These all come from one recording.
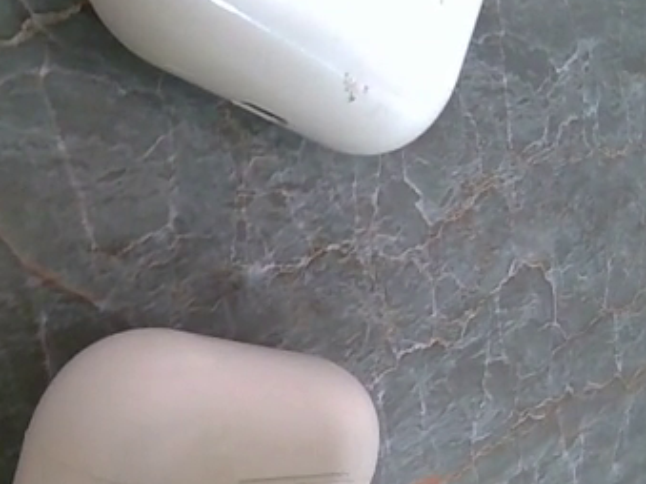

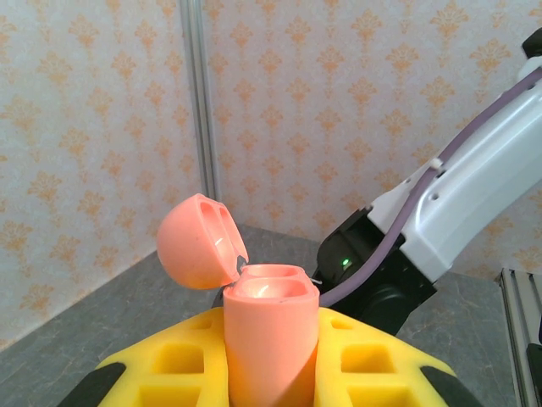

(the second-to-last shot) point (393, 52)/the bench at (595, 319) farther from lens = bench at (595, 319)
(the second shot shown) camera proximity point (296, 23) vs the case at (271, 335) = case at (271, 335)
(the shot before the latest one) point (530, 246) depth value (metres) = 0.168
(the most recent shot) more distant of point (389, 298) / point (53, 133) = point (53, 133)
